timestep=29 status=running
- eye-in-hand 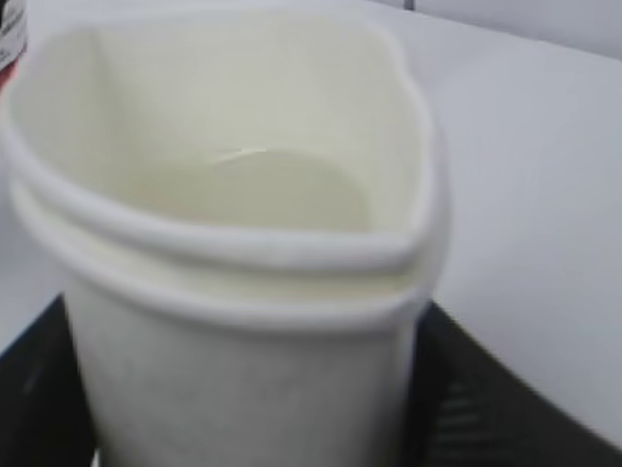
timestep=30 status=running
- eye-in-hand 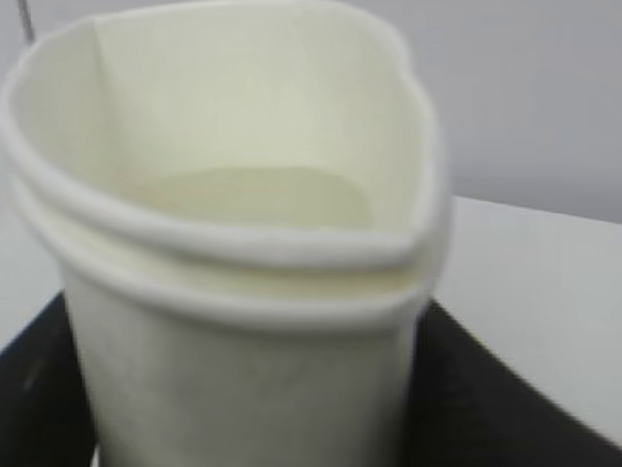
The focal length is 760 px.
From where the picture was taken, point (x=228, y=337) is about 83 mm away.
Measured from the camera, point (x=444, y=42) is 337 mm away.
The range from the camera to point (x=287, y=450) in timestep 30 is 92 mm.
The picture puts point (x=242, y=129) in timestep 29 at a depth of 135 mm.
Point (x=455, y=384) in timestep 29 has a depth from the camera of 91 mm.
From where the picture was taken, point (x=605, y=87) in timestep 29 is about 361 mm away.
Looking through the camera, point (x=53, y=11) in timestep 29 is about 558 mm away.
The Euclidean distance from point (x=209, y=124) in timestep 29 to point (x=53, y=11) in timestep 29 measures 484 mm.
